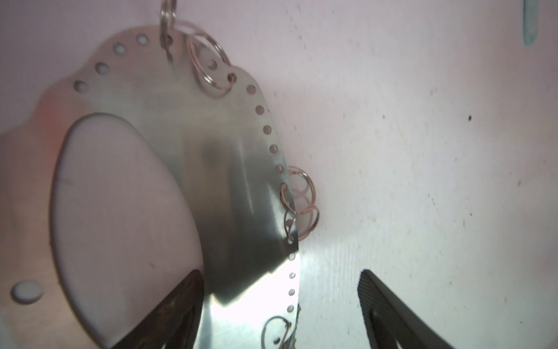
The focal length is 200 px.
How much up or down, in tool terms, separates the jaws' aim from the grey plate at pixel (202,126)? Reply in plain English.
=> Estimate: 6 centimetres up.
What is the depth value of the grey plate? Reply in plain English.
=> Roughly 9 centimetres from the viewpoint.
Would the gripper have to move left or right to meet the grey plate? Reply in plain English.
=> I'd say left.
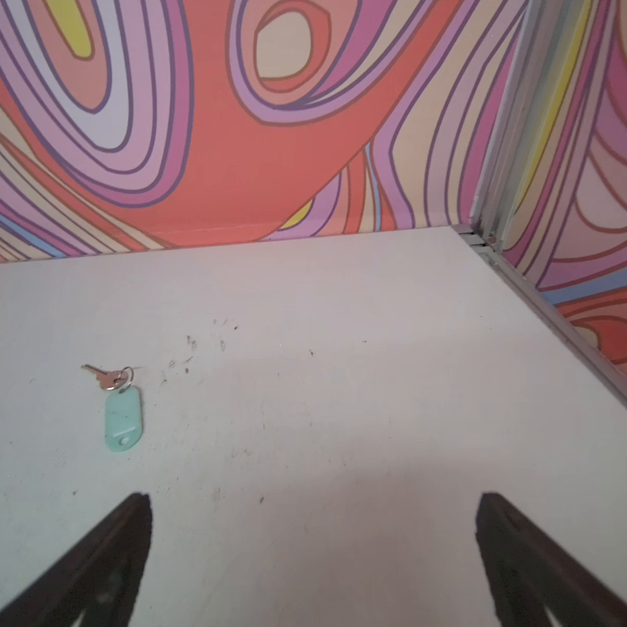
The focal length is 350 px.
What is the depth value of the small mint-tagged metal key? Reply in plain English.
=> Roughly 23 centimetres from the viewpoint.
Would the gripper have to move left or right to meet the small mint-tagged metal key? Reply in plain English.
=> I'd say left.
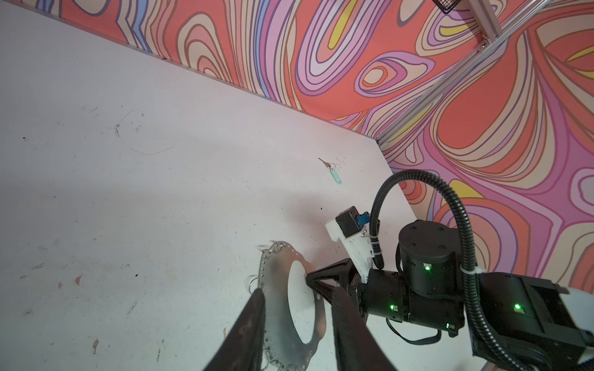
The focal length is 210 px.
What is the depth value of the grey plate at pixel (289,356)? Reply in plain English.
=> Roughly 29 centimetres from the viewpoint.
Would the gripper have to move left or right to meet the grey plate? Reply in plain English.
=> I'd say left.
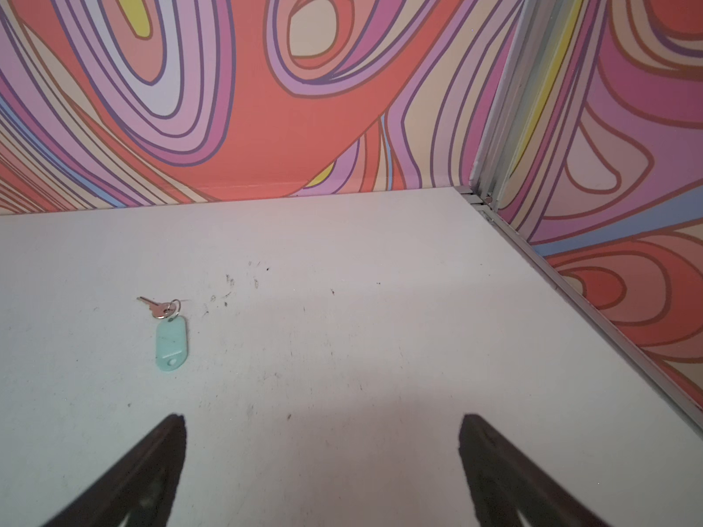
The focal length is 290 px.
What is the depth value of the small mint-tagged metal key? Reply in plain English.
=> Roughly 23 centimetres from the viewpoint.
Would the gripper have to move left or right to meet the small mint-tagged metal key? Reply in plain English.
=> I'd say left.
